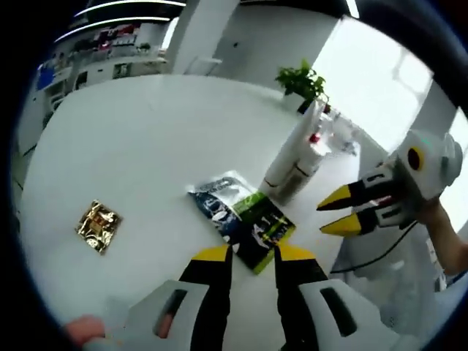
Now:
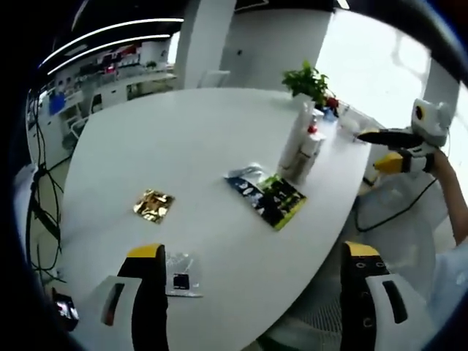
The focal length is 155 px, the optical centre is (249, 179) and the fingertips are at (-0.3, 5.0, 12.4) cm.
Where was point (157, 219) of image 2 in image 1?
[101, 246]
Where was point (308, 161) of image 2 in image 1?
[305, 179]
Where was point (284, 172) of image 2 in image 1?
[270, 190]
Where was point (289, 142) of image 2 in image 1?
[283, 154]
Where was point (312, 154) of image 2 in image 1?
[311, 172]
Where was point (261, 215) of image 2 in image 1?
[236, 252]
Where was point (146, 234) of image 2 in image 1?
[86, 267]
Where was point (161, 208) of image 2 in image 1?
[106, 232]
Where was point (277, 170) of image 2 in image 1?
[261, 186]
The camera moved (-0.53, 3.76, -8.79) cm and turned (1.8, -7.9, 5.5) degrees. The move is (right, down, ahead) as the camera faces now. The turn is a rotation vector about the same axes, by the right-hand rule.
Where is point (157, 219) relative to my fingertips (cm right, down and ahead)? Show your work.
Same point in image 1: (101, 246)
Lens distortion: too large to triangulate
Depth by eye ~ 22.1 cm
Right of the camera ~ -15.4 cm
Down from the camera ~ 6.6 cm
From the fingertips = (right, down, depth) - fingertips = (-15.4, 6.6, 22.1) - (-0.3, 5.0, 12.4) = (-15.1, 1.6, 9.7) cm
If I closed now, would that point be between the fingertips? no
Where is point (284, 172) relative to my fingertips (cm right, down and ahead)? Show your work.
Same point in image 1: (270, 190)
Lens distortion: small
With the camera's turn undone = (270, 190) rotated by (-1.8, 7.9, -5.5) degrees = (294, 192)
Parallax in y = 192 - 172 = 20 px
Pixels from centre = 192 - 179 = 13 px
Depth = (focal length * move down - pixels from centre * move ahead) / parallax = (155 * 3.76 - 13 * (-8.79)) / 20 = (582.8 - (-114.27)) / 20 = 697.07 / 20 = 34.9 cm
Right of the camera ~ 8.1 cm
Down from the camera ~ -1.5 cm
From the fingertips = (right, down, depth) - fingertips = (8.1, -1.5, 34.9) - (-0.3, 5.0, 12.4) = (8.4, -6.5, 22.5) cm
If I closed now, would that point be between the fingertips? no
